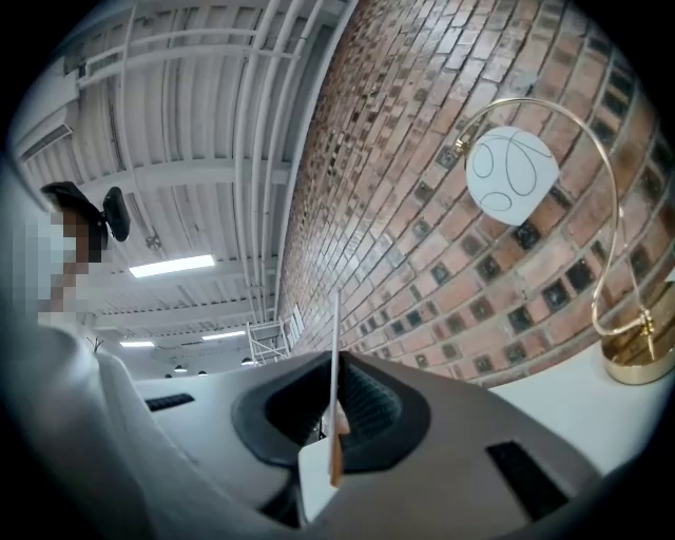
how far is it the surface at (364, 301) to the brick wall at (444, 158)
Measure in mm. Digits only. 536
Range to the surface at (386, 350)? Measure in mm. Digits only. 532
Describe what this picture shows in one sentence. A fisheye view looks up past a dark-centred grey gripper at a brick wall, a gold lamp with a white shade, a white ceiling with pipes and lights, and a person at the left with their face pixelated.
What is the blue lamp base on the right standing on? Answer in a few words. The base is gold, on a white surface.
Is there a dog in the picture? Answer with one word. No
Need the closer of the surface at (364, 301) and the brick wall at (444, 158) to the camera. brick wall at (444, 158)
